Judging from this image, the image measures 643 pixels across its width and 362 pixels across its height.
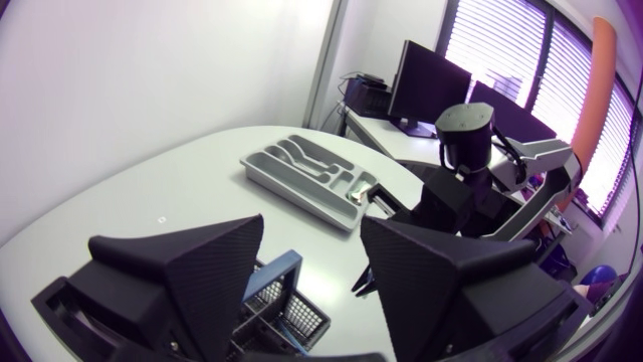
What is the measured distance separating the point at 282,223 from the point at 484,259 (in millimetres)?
516

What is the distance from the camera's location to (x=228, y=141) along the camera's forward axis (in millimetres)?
798

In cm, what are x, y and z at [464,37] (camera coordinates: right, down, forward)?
(142.3, -117.8, 152.9)

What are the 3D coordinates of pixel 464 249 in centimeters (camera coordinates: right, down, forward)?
(3.9, 2.2, 4.6)

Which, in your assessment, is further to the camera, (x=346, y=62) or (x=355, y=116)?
(x=346, y=62)

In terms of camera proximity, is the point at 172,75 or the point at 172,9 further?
the point at 172,75

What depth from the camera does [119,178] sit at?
48.8 centimetres

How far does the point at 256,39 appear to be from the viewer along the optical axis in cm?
81.5

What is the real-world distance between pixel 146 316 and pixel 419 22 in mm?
2355

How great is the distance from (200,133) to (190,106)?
12.7 centimetres

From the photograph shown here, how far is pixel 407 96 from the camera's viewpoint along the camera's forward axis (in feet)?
3.879

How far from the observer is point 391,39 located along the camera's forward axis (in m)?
1.857

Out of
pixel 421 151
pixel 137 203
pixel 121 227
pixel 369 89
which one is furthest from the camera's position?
pixel 369 89

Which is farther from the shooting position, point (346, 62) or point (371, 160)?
point (346, 62)

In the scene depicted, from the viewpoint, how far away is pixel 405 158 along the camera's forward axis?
3.354ft

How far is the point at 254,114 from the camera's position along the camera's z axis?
40.62 inches

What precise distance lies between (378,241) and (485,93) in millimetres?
1765

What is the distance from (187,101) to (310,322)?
2.411 ft

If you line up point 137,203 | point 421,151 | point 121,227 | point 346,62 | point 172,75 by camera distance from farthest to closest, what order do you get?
point 346,62
point 421,151
point 172,75
point 137,203
point 121,227

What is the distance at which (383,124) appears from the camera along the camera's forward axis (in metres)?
1.397

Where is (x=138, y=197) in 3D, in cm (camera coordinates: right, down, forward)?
(-45.1, 8.7, 46.2)

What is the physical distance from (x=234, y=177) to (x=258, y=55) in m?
0.556

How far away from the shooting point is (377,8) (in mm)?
1773
